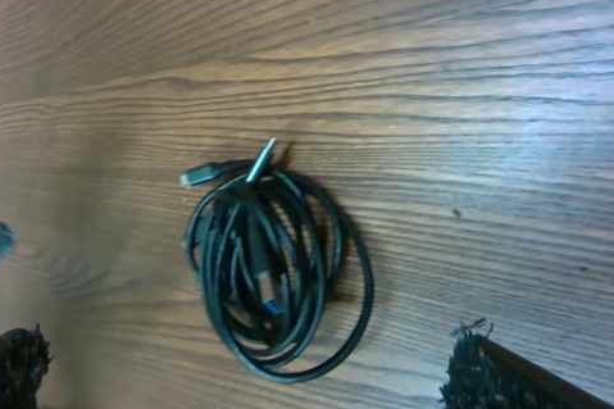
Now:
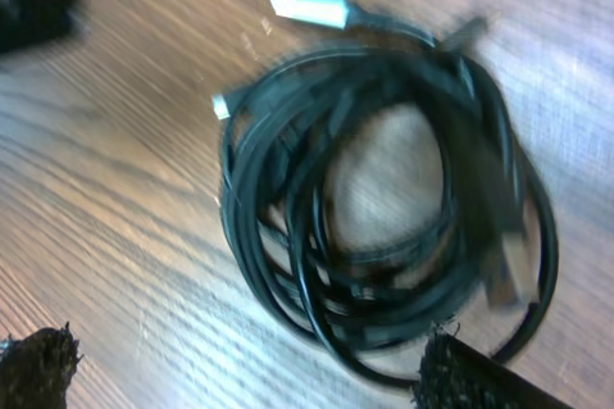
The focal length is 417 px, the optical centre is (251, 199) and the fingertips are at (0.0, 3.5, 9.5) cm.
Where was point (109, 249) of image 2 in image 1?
[176, 361]
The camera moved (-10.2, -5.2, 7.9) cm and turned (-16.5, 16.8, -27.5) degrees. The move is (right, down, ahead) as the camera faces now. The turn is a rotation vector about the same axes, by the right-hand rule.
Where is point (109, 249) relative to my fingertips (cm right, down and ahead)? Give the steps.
In image 1: (176, 361)
Lens distortion: small
With the camera's turn undone = (176, 361) rotated by (16.5, -16.8, 27.5) degrees = (6, 163)
Shift in x = 6 - 109 = -103 px
Pixels from centre = 6 - 251 = -245 px
Depth = (focal length × move right - pixels from centre × move ahead) / shift = (417 × (-10.2) - (-245) × 7.9) / (-103) = (-4253.4 - (-1935.5)) / (-103) = -2317.9 / (-103) = 22.5 cm
Right of the camera = (x - centre x) × depth / focal length = (109 - 251) × 22.5 / 417 = -7.7 cm
Down from the camera = (y - centre y) × depth / focal length = (249 - 199) × 22.5 / 417 = 2.7 cm
Offset = (right, down, depth) - fingertips = (-7.7, 2.7, 22.5) - (0.0, 3.5, 9.5) = (-7.7, -0.8, 13.0) cm
If I closed now, would that point be between the fingertips? no
